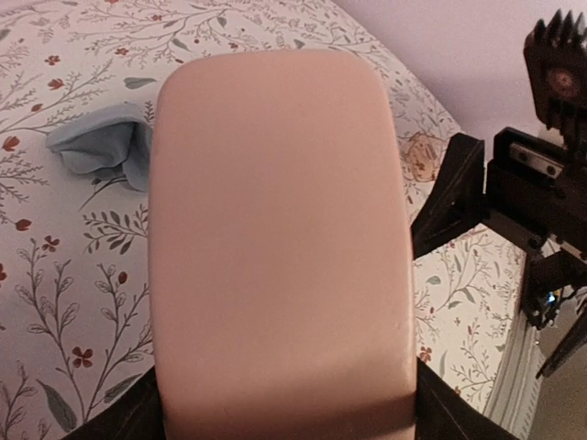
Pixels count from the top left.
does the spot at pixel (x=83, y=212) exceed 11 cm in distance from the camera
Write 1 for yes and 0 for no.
1

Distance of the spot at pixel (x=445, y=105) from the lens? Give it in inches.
Approximately 23.5 in.

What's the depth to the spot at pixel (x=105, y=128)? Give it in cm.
Approximately 19.5 cm.

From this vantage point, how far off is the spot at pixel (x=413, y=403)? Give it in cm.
Approximately 6.9 cm.

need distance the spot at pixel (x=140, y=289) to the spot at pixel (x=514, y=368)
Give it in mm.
Approximately 441 mm.

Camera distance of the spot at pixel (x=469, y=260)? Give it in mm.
Approximately 356 mm.

